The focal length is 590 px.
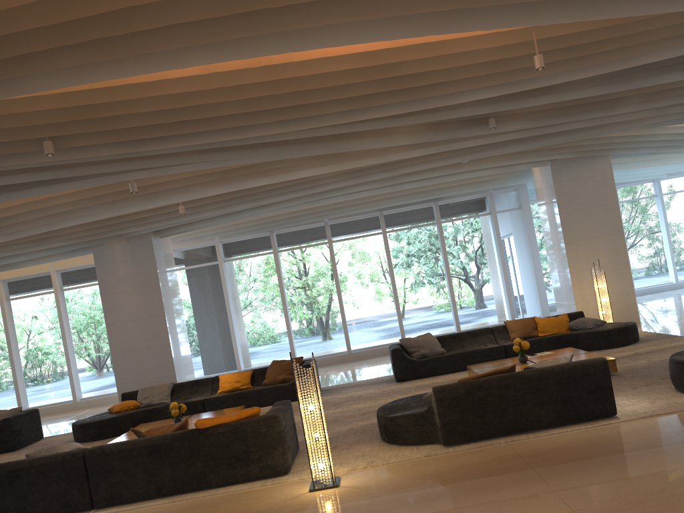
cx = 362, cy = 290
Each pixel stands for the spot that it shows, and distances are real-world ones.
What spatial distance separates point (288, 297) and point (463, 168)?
5.87 m

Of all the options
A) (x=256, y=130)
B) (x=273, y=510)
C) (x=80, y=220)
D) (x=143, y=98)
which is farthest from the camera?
(x=80, y=220)

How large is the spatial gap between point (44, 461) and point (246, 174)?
498 cm

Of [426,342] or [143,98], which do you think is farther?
[426,342]

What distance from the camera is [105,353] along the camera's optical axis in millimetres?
14864

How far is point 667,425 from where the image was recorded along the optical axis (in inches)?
201

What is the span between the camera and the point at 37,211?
9.33 metres

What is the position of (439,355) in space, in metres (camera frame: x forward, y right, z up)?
(10.24, 1.34, -1.11)

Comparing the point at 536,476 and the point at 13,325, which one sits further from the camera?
the point at 13,325

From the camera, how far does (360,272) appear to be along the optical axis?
48.8 ft

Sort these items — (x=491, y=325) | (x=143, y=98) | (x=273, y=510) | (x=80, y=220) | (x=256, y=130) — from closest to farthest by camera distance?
(x=273, y=510) → (x=143, y=98) → (x=256, y=130) → (x=80, y=220) → (x=491, y=325)

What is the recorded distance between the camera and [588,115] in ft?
27.9

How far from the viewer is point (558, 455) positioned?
15.8 ft

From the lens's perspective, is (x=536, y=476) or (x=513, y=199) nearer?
(x=536, y=476)

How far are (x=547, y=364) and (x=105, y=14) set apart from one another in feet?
15.8

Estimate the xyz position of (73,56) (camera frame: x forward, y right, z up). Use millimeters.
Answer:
(4311, -2101, 1705)

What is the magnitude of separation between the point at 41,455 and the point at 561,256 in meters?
10.2

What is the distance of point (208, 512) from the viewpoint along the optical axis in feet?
16.3

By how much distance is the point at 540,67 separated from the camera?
596 centimetres

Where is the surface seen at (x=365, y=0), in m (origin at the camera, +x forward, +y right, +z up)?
(4.41, 0.02, 2.16)

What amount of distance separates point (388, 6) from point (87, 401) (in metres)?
13.3

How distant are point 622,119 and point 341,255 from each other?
7.51 m

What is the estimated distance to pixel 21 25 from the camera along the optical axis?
13.2ft
